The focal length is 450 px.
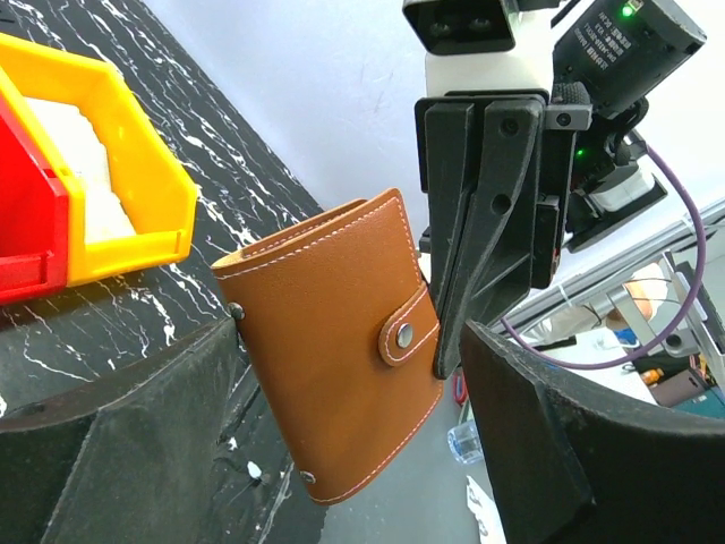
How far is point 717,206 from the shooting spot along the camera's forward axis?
2.101 feet

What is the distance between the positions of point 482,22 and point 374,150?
22.45 inches

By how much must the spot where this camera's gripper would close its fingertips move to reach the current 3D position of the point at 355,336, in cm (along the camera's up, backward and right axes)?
(-0.3, -0.9, 0.2)

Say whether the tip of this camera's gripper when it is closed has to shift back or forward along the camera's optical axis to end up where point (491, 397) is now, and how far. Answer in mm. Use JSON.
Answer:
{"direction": "back", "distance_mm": 36}

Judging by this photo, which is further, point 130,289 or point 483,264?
point 130,289

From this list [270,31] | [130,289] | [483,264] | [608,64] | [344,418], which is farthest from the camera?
[270,31]

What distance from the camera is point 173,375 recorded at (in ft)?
0.306

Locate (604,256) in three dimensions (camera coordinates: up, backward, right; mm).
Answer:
(32, -730, 415)

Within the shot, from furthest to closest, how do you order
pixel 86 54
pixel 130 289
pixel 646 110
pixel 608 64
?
pixel 86 54
pixel 130 289
pixel 646 110
pixel 608 64

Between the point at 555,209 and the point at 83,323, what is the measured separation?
0.326 m

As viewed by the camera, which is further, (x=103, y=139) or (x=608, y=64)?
(x=103, y=139)

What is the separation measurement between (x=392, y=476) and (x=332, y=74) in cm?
59.1

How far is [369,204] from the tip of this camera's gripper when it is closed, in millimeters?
46

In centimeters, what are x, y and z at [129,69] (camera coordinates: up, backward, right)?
(26.1, -55.6, -28.4)

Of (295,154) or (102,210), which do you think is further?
(295,154)

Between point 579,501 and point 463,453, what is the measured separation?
655 mm

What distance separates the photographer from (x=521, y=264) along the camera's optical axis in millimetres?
229

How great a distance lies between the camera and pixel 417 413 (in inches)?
7.34

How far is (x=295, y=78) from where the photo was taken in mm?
717

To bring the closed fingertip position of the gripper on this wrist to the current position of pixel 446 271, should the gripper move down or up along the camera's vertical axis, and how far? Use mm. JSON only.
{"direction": "up", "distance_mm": 20}

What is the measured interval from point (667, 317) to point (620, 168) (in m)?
0.575

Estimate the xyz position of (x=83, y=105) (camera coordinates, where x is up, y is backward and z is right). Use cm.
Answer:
(15.4, -39.7, -24.5)

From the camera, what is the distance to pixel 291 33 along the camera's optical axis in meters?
0.690

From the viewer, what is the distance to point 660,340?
0.609 metres

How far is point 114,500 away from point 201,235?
0.445 m

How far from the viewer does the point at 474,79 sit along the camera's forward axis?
20.6 centimetres

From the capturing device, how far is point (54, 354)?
11.77 inches
